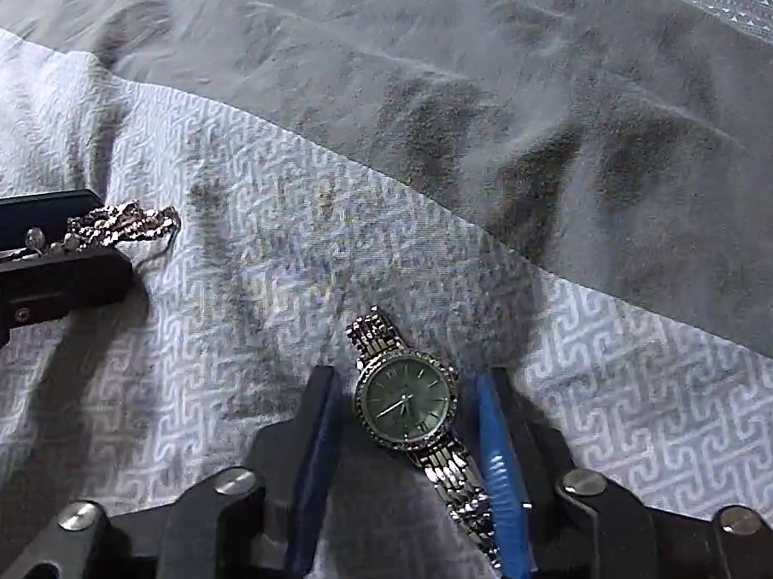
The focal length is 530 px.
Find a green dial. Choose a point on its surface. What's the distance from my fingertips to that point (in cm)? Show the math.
Where the fingertips would meet: at (414, 394), depth ≈ 12.9 cm
Green dial: at (408, 397), depth ≈ 10.7 cm
Forward = object depth − fingertip depth = 10.7 − 12.9 = -2.2 cm
Right of the fingertips ≈ -0.1 cm
Down from the fingertips ≈ -0.6 cm
Straight-line distance = √(forward² + right² + down²) = √((-2.2)² + (-0.1)² + (-0.6)²) = 2.3 cm
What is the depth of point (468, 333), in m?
0.113
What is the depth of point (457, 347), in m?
0.112
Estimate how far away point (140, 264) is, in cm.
13.7
